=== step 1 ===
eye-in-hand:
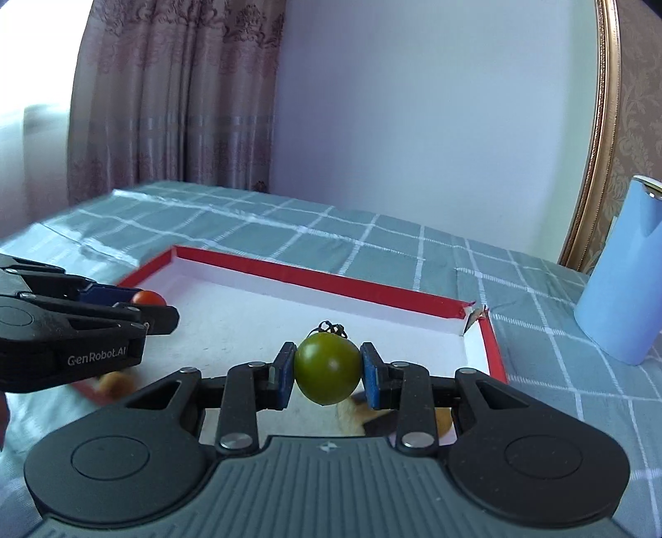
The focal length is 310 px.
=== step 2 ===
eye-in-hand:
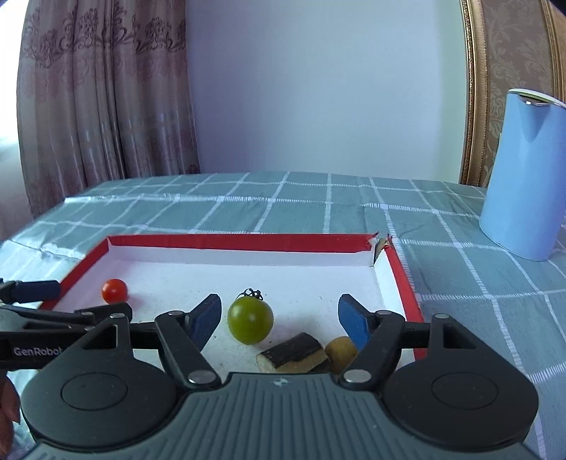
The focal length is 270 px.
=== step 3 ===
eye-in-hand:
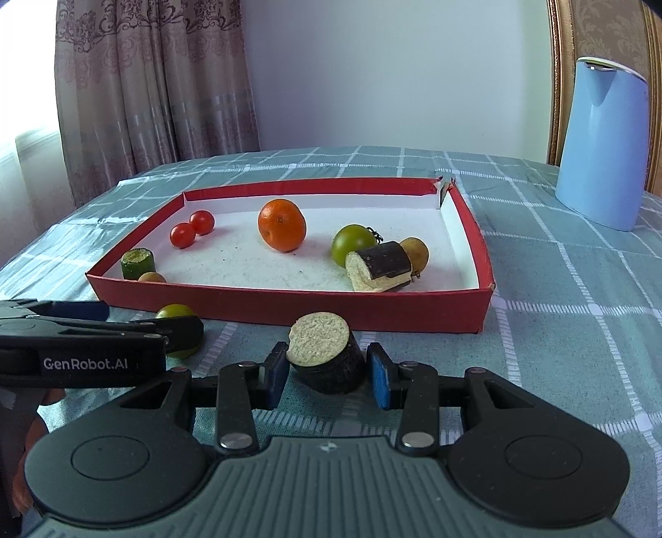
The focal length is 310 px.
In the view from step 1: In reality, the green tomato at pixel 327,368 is 30 millimetres wide.
